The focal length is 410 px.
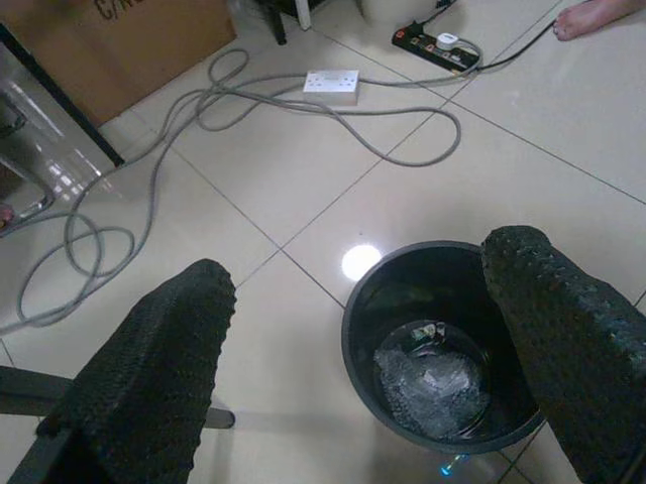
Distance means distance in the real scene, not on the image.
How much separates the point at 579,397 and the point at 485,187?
32.79 inches

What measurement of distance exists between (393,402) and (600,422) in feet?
1.886

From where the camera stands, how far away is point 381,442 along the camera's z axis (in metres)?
0.641

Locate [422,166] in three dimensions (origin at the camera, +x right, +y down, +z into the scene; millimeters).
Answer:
(206, -163, 884)

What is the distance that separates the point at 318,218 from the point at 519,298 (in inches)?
30.75

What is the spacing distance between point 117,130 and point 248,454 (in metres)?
0.865

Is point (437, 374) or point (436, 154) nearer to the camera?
point (437, 374)

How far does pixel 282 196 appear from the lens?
0.900m

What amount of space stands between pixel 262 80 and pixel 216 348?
3.608ft

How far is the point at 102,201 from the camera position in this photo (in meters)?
0.957

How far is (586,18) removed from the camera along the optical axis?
98.6 cm

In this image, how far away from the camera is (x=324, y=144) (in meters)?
0.951

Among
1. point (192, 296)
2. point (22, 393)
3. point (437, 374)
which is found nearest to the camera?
point (192, 296)

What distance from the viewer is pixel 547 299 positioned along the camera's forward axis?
76 millimetres

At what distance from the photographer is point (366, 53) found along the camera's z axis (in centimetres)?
107.9

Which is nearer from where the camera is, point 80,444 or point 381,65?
point 80,444

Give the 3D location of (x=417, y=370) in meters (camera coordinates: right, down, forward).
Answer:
(0.143, 0.202, 0.645)

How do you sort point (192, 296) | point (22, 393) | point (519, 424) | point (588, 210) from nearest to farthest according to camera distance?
point (192, 296), point (22, 393), point (519, 424), point (588, 210)

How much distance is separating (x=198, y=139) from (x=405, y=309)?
0.668 m

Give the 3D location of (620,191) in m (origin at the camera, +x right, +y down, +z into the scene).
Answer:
(0.575, -0.101, 0.797)

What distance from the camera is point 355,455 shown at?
636 mm

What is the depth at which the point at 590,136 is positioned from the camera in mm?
862

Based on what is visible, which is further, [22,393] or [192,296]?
[22,393]
